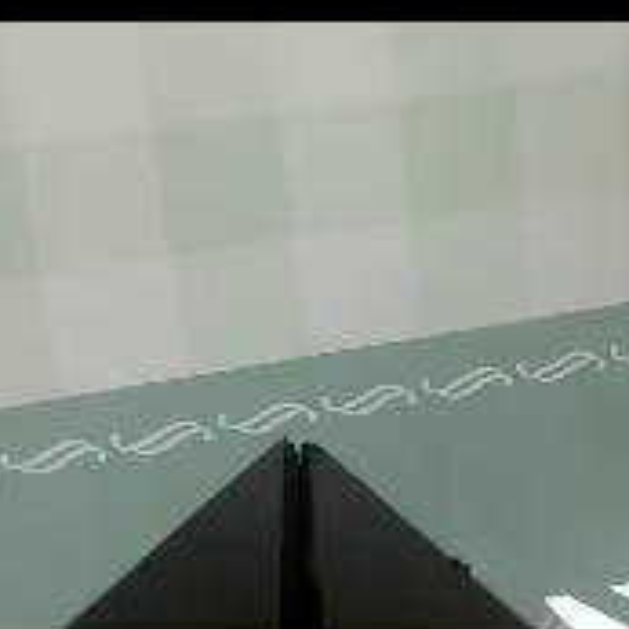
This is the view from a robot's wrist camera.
The scene depth at pixel [198, 114] is 27cm.
The actual distance between pixel [70, 332] and pixel [198, 114] is close to 8cm.
From the viewpoint of this photo, pixel [27, 336] is 27cm away.
